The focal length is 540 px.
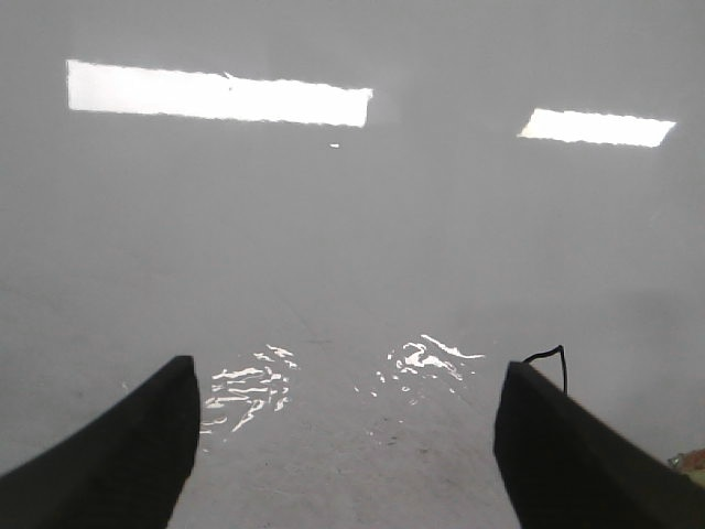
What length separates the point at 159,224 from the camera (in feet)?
0.800

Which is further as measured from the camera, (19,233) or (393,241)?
(393,241)

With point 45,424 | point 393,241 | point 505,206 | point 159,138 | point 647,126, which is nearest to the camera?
point 45,424

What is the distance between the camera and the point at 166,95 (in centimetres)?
25.5

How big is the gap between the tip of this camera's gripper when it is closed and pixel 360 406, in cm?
16.4

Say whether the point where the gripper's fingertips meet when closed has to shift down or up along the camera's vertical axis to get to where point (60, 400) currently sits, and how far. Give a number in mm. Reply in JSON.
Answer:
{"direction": "down", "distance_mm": 29}

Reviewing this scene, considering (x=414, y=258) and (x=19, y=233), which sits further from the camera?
(x=414, y=258)

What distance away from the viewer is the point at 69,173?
23.1cm

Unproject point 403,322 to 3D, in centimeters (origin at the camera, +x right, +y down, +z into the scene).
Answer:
(2.7, 4.3, 29.2)

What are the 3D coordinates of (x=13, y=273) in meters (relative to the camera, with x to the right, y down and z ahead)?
(-0.134, 0.012, 0.216)

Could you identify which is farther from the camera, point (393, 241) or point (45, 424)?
point (393, 241)

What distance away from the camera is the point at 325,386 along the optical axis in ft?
0.872

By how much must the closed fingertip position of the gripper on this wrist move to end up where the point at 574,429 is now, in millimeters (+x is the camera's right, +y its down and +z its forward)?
(35, -3, -30)

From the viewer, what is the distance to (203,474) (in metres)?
0.235

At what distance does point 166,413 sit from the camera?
91 millimetres

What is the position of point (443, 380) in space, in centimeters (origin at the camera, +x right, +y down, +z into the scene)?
(4.9, 7.6, 29.8)

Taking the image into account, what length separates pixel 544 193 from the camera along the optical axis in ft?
1.177

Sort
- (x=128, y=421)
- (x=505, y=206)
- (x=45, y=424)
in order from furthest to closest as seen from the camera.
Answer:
(x=505, y=206) → (x=45, y=424) → (x=128, y=421)

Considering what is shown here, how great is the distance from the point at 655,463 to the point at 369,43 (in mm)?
279

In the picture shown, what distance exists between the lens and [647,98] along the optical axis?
427 mm

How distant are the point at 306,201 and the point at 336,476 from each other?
0.135m

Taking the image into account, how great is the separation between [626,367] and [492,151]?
0.170 meters

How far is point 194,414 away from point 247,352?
5.87 inches

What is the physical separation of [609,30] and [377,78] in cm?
21.9

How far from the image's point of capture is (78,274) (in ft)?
0.742

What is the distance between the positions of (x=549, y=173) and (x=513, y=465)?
0.290 metres

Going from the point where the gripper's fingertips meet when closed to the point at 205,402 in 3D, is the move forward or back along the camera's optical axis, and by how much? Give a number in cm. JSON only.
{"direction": "forward", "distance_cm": 12.4}
